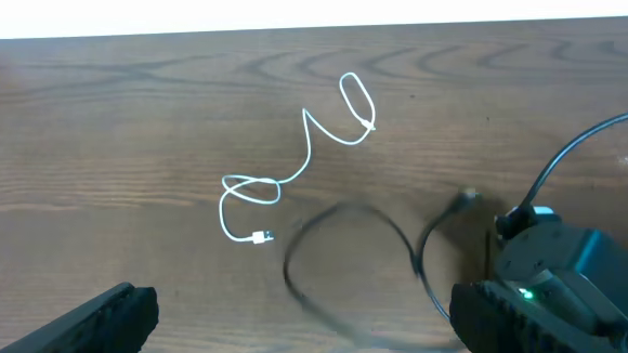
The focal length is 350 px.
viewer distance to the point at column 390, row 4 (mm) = 619
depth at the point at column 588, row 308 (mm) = 213
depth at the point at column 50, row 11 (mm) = 593
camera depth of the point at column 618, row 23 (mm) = 654
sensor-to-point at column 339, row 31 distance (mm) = 641
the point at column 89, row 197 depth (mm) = 481
